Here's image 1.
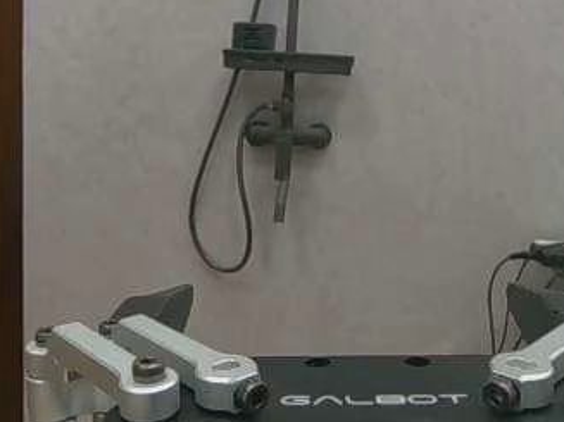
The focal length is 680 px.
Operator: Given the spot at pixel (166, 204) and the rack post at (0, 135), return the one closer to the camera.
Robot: The rack post at (0, 135).
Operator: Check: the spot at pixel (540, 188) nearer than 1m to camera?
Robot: No.
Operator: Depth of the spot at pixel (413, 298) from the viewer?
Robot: 1.62m.
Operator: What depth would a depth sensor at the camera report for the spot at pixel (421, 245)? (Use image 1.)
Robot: 1.59m.
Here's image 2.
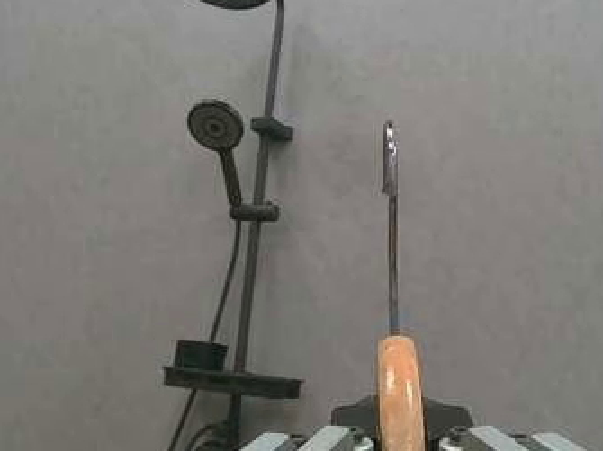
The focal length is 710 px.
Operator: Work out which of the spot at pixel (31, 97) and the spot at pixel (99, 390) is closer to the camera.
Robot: The spot at pixel (99, 390).
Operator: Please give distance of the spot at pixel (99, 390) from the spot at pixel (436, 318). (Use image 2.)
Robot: 0.83m.
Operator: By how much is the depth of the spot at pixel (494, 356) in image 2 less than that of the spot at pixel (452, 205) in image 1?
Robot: 0.21m.
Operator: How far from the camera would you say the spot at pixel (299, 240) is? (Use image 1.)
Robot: 1.62m.
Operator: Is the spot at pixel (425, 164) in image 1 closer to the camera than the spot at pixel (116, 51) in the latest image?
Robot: Yes.
